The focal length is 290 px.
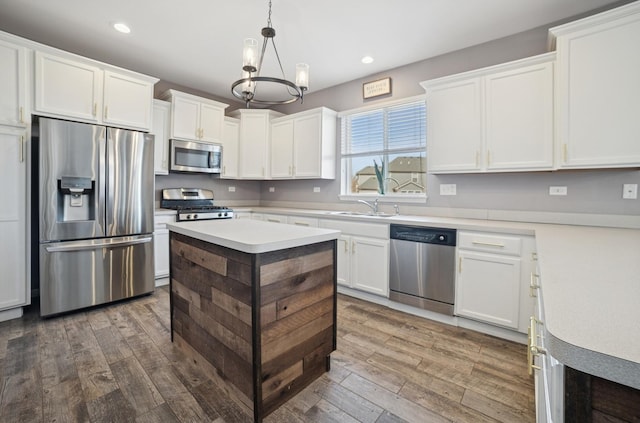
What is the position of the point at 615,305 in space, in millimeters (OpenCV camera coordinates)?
(692, 220, 680)

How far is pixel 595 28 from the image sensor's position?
2068 mm

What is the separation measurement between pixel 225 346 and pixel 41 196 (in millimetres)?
2315

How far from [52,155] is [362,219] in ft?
9.72

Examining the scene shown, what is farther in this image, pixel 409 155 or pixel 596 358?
pixel 409 155

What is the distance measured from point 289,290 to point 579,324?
4.15ft

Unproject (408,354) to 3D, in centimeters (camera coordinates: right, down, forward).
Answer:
(65, 105, 212)

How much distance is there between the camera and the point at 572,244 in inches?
60.8

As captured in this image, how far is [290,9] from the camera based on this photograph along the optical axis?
2461mm

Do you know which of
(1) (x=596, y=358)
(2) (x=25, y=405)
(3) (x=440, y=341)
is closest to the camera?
(1) (x=596, y=358)

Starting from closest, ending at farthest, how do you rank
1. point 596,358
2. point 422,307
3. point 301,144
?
point 596,358, point 422,307, point 301,144

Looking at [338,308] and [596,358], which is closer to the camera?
[596,358]

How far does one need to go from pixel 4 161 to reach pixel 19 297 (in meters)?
1.22

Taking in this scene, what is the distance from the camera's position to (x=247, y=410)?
1.56 meters

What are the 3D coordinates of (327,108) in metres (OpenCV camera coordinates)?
(0.10, -1.44, 4.05)

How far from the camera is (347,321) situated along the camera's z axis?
2672mm

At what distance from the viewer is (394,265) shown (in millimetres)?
2918

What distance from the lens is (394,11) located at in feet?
8.14

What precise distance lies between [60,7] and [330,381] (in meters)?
3.68

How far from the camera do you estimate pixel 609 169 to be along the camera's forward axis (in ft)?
7.19

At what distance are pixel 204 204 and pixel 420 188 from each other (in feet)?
10.3

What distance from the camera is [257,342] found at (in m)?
1.46
